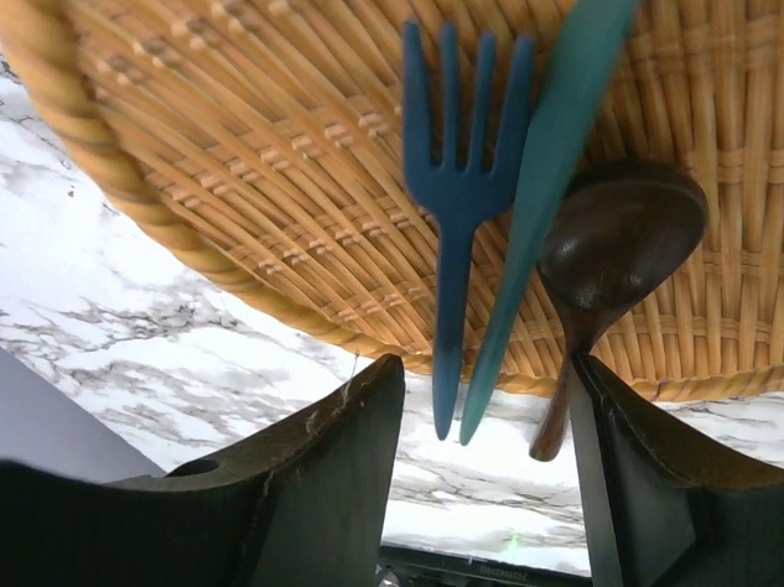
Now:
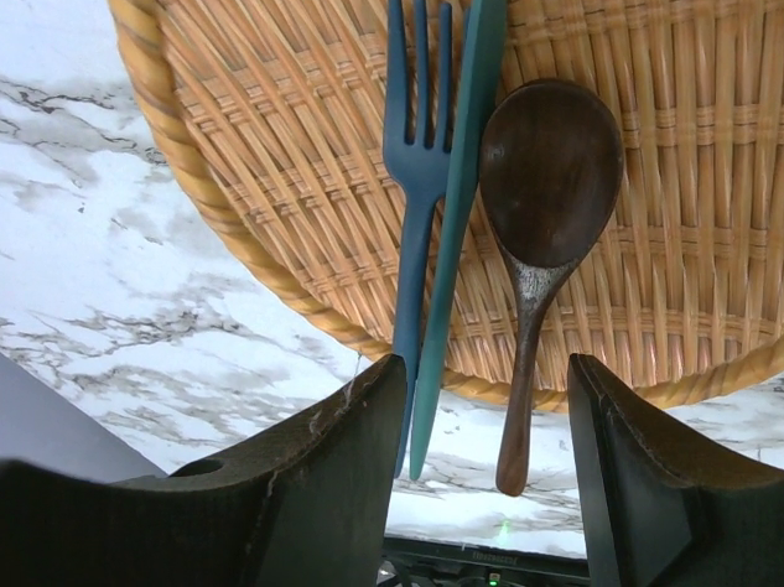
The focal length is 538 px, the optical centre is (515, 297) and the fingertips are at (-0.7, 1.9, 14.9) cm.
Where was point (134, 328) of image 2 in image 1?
[130, 322]
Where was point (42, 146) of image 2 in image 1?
[27, 123]
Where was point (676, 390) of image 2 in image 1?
[731, 384]
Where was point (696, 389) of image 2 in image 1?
[753, 383]
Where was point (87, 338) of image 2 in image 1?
[83, 332]
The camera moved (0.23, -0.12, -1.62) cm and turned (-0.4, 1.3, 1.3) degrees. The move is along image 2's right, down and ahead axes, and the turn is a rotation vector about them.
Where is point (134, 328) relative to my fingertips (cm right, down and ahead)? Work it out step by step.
Match in image 1: (130, 322)
Lens distortion: small
Without the rotation = (130, 322) rotated by (0.4, -1.3, -1.3) degrees = (112, 328)
Parallax in x = 112 − 134 = -22 px
Pixels from centre = 112 − 515 = -403 px
Depth = (focal length × move right − pixels from centre × move ahead) / parallax = (538 × 0.23 − (-403) × (-1.62)) / (-22) = (123.74 − 652.86) / (-22) = -529.12 / (-22) = 24.1 cm
Right of the camera ≈ -17.3 cm
Down from the camera ≈ 1.4 cm
Offset = (right, down, depth) − fingertips = (-17.3, 1.4, 24.1) − (-0.7, 1.9, 14.9) = (-16.6, -0.5, 9.2) cm
Between the fingers? no
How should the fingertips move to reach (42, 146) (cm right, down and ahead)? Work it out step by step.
Match in image 1: (27, 123)
Lens distortion: small
Without the rotation = (27, 123) rotated by (0.4, -1.3, -1.3) degrees = (-1, 127)
Parallax in x = -1 − 42 = -43 px
Pixels from centre = -1 − 515 = -516 px
Depth = (focal length × move right − pixels from centre × move ahead) / parallax = (538 × 0.23 − (-516) × (-1.62)) / (-43) = (123.74 − 835.92) / (-43) = -712.18 / (-43) = 16.6 cm
Right of the camera ≈ -14.8 cm
Down from the camera ≈ -4.7 cm
Offset = (right, down, depth) − fingertips = (-14.8, -4.7, 16.6) − (-0.7, 1.9, 14.9) = (-14.1, -6.6, 1.7) cm
Between the fingers? no
